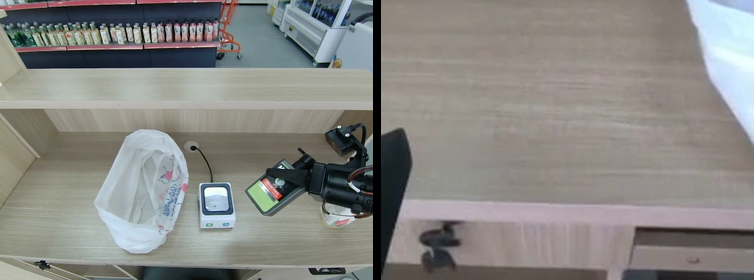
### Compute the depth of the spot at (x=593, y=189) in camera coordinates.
15.6 inches.

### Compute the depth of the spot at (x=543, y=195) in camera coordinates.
15.5 inches.

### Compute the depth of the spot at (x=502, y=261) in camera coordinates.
20.0 inches.

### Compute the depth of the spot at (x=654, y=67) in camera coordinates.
18.4 inches.

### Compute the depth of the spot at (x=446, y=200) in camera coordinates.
15.4 inches.

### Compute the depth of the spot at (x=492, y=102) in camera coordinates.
17.4 inches.

